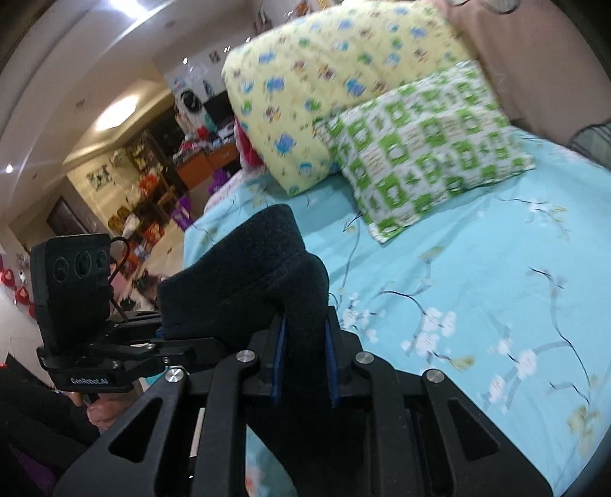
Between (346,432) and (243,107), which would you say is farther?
(243,107)

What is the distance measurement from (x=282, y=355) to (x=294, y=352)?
31mm

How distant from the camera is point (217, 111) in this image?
2.137 metres

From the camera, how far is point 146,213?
3601mm

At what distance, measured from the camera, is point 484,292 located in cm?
21.1

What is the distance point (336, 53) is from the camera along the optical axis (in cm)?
31.2

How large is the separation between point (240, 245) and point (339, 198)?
0.348 m

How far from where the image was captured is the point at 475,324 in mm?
198

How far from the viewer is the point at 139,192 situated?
366.3cm

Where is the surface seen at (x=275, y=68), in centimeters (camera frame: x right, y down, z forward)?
(-5.1, -33.8, 33.6)

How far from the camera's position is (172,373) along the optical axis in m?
0.064

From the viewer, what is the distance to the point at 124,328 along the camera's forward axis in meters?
0.144

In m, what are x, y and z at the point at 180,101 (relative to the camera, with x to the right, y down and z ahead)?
(-1.424, -1.736, 2.025)

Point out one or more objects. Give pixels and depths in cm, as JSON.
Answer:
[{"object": "pants", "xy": [248, 275], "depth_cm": 11.2}, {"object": "yellow pillow", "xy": [325, 84], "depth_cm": 33.8}, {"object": "green-and-white pillow", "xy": [427, 149], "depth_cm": 29.5}]

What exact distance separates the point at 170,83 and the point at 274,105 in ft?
8.940

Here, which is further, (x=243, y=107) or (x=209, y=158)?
(x=209, y=158)

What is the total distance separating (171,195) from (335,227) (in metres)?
4.189

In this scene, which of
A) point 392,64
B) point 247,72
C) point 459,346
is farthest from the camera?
point 247,72
